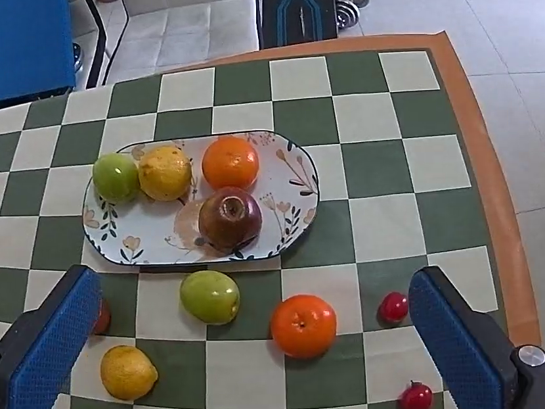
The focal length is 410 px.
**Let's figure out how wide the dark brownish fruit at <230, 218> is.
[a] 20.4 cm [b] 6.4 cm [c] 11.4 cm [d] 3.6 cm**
b

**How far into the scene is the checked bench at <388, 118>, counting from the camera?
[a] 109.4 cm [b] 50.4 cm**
b

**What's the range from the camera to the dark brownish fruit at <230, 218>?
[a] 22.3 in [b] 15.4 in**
b

